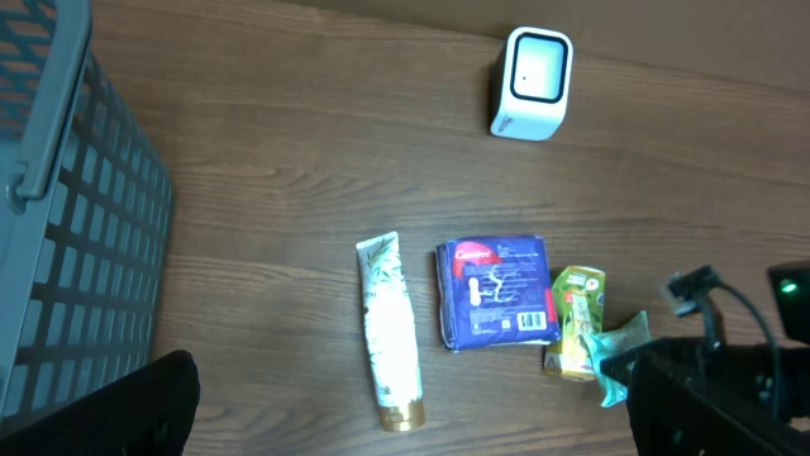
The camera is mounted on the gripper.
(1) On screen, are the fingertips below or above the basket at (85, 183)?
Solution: The fingertips appear below the basket at (85, 183) in the camera image.
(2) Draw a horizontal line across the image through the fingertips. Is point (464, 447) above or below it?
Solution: Point (464, 447) appears below the fingertips in the image.
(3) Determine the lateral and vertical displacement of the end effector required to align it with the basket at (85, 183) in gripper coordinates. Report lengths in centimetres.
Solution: Aligning the claw with the basket at (85, 183) in the gripper frame takes 22.2 centimetres to the left and 2.3 centimetres down.
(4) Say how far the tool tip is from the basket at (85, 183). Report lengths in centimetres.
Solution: roughly 29.6 centimetres
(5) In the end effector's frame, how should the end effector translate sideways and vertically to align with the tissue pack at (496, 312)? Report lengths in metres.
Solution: Move the gripper 0.099 metres to the right and 0.211 metres down.
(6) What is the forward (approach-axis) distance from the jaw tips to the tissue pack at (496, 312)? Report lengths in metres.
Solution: Around 0.299 metres forward.
